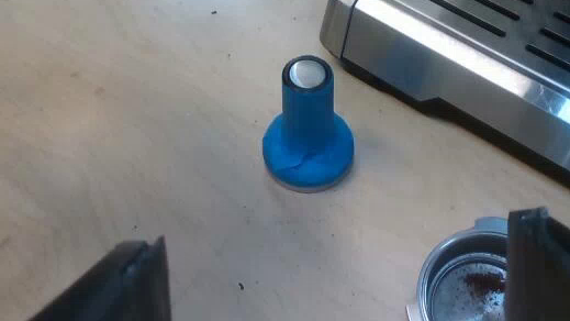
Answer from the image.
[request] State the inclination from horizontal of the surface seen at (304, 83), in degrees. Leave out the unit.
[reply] 3
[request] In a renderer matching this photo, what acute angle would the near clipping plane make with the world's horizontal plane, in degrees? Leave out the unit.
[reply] 33
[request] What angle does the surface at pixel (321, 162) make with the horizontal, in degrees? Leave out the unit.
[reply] 40
